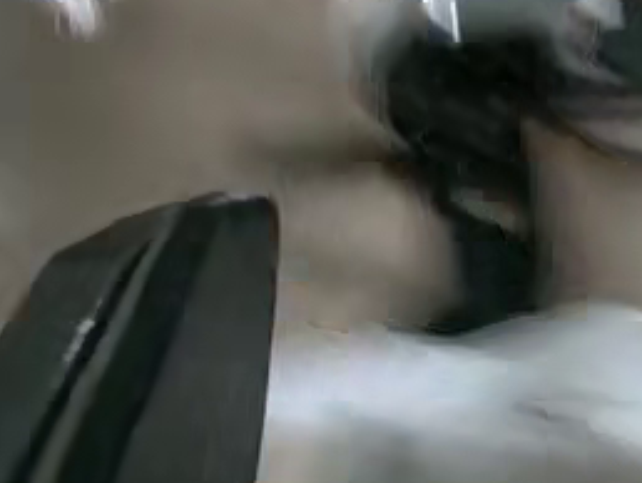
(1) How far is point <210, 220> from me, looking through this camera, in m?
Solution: approx. 0.09 m
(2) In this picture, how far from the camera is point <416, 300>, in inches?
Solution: approx. 11 in
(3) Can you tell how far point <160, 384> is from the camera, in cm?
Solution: approx. 7 cm
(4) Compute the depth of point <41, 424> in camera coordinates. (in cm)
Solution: approx. 6 cm
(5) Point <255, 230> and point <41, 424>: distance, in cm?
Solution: approx. 4 cm
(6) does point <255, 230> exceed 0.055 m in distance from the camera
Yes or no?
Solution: yes
